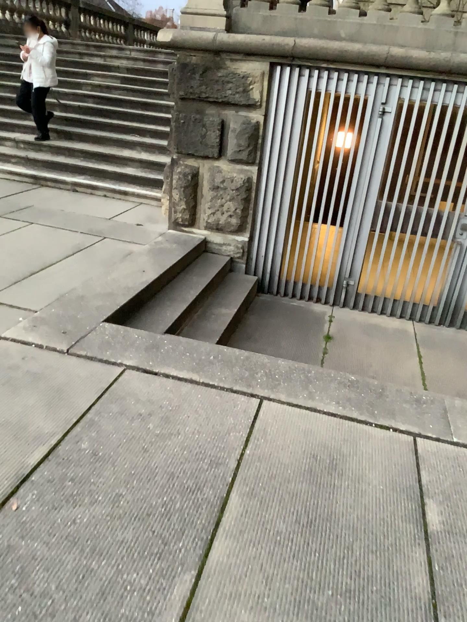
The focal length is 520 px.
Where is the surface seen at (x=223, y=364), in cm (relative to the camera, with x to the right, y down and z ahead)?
(-5, 33, 285)

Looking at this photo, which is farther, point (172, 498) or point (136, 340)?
point (136, 340)

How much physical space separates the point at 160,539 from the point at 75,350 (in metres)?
1.38

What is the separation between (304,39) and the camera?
4359mm

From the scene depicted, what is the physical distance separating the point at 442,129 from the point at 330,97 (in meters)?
0.99

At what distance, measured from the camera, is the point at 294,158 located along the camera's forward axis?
15.7 ft

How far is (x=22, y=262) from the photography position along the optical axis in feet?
13.2

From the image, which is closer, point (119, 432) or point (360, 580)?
point (360, 580)

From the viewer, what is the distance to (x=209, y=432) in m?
2.33

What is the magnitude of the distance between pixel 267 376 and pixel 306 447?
22.8 inches

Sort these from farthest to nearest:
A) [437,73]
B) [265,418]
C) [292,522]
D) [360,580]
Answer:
[437,73]
[265,418]
[292,522]
[360,580]

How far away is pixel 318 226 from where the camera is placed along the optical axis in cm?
496

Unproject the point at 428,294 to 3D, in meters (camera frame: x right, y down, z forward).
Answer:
(1.87, -0.10, 4.93)

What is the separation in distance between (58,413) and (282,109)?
137 inches

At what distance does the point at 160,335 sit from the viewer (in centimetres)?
312

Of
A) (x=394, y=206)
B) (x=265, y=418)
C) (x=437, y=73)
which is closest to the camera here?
(x=265, y=418)

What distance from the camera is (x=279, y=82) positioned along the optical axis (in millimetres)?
4590

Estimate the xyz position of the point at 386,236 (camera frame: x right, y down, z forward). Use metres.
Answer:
(1.44, -0.64, 4.83)

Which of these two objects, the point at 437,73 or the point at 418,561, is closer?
the point at 418,561

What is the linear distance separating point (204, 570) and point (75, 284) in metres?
2.50

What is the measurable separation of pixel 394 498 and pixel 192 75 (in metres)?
4.00

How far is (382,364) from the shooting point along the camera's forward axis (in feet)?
13.5

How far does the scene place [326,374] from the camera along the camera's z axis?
9.51 ft
